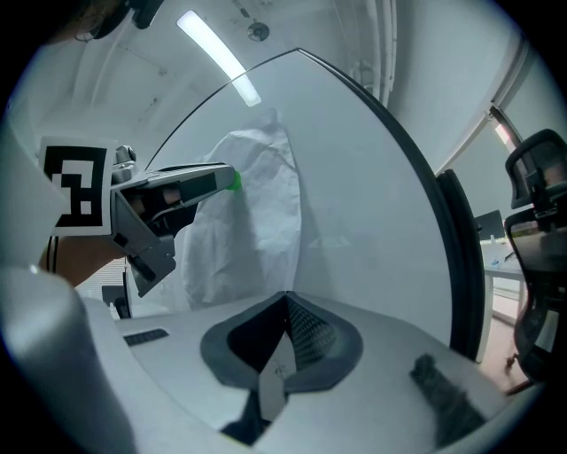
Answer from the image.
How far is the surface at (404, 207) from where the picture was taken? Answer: 3.9 inches
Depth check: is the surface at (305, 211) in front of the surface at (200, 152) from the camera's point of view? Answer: yep
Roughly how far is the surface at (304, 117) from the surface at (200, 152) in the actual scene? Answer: 9.1 inches
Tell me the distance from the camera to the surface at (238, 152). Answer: 7.2 inches
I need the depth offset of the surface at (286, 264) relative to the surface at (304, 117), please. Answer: -1.2 inches
